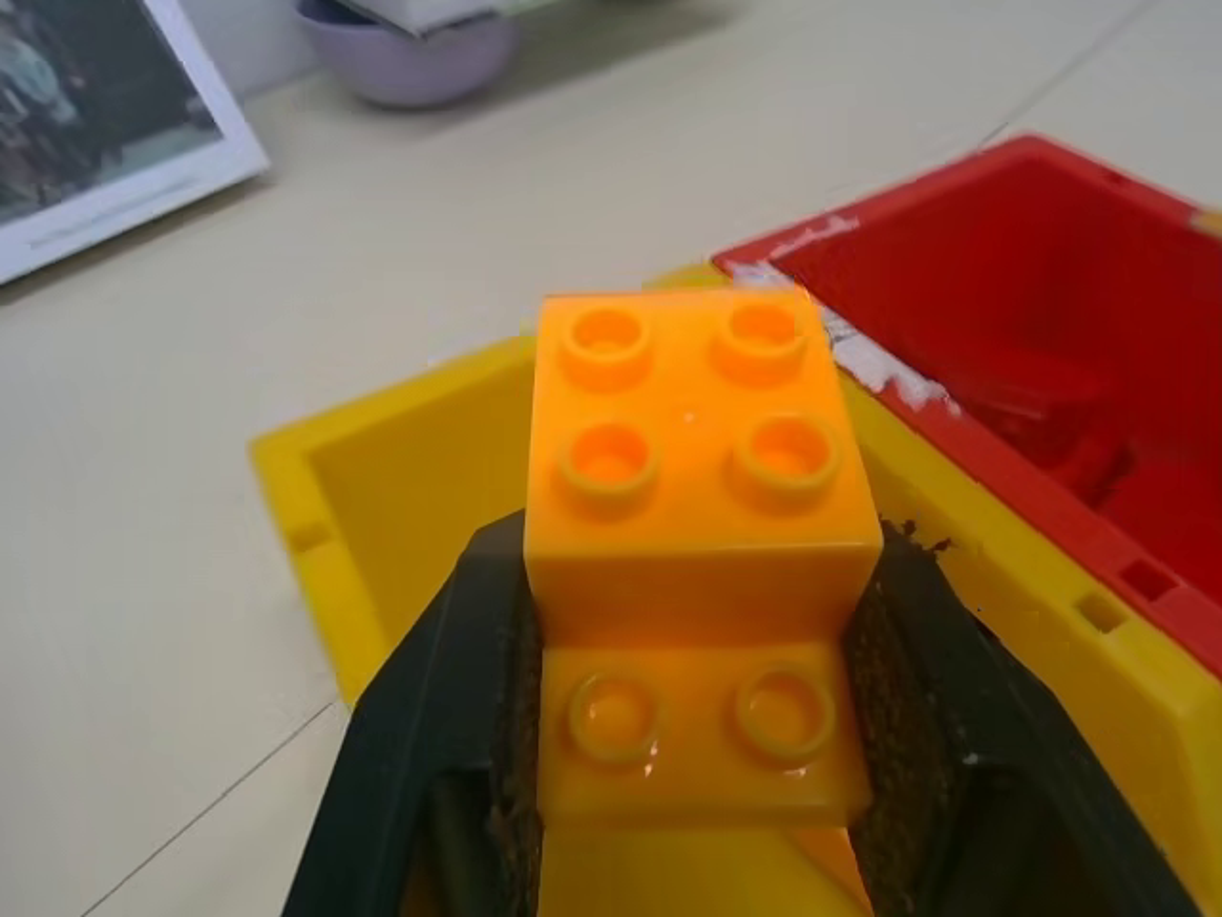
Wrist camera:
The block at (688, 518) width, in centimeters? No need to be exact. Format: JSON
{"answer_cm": 3}
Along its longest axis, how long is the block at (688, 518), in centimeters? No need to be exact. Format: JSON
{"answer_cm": 6}
